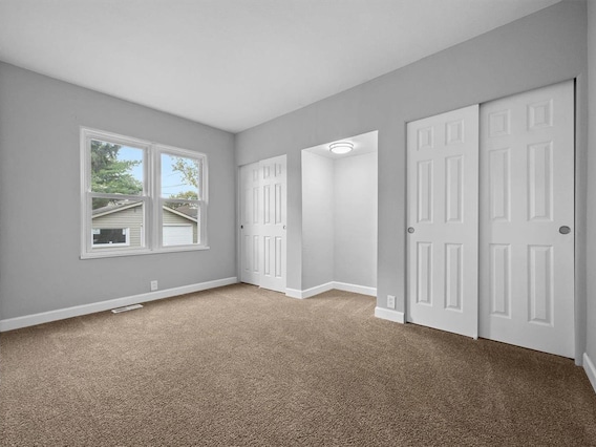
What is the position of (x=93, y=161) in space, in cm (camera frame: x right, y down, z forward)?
(-252, -77, 364)

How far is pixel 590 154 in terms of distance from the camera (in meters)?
1.86

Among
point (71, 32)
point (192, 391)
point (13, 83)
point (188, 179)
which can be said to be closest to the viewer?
point (192, 391)

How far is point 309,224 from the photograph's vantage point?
4153 millimetres

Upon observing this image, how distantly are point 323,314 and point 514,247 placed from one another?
2.03m

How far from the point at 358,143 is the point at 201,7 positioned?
7.29 ft

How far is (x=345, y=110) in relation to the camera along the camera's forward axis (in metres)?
3.45

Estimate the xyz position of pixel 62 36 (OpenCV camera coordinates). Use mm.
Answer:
(-2048, -1636, 2577)

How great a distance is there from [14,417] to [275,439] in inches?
57.8

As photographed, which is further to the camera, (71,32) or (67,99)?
(67,99)

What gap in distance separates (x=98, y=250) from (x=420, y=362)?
3.82m

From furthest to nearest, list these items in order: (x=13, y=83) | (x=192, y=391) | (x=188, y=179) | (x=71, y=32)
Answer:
1. (x=188, y=179)
2. (x=13, y=83)
3. (x=71, y=32)
4. (x=192, y=391)

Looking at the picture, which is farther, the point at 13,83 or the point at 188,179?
the point at 188,179

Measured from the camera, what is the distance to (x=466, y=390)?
68.2 inches

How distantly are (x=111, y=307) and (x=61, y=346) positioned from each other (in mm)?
1133

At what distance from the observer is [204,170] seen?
469 centimetres

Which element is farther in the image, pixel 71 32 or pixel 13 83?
pixel 13 83

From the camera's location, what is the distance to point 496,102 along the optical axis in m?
2.40

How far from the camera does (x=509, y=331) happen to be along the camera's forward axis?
234 cm

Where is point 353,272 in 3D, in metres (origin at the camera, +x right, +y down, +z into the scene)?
(0.88, 0.77, 4.43)

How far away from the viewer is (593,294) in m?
1.78

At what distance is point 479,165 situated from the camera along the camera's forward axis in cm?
247

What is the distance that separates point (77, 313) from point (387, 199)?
3.79 metres
